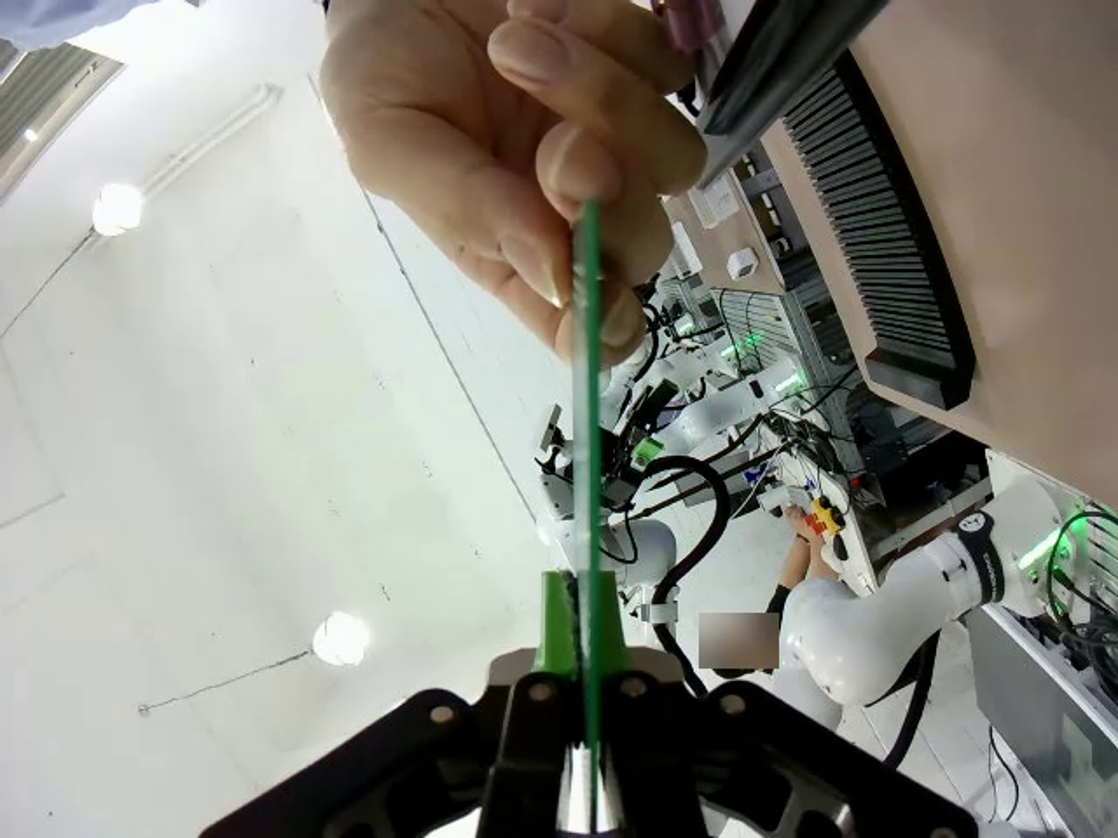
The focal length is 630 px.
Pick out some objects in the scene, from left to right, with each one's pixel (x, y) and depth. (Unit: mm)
- ceiling light: [117, 208]; 2848 mm
- ceiling light: [343, 638]; 3715 mm

